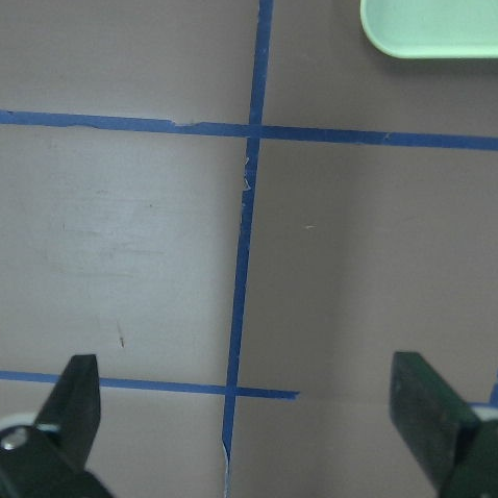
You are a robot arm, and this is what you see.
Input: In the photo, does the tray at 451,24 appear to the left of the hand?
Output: no
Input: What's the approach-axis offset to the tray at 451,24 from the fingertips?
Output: 0.220 metres
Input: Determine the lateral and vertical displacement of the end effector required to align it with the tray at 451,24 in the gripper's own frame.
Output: 0.153 metres to the right and 0.153 metres up
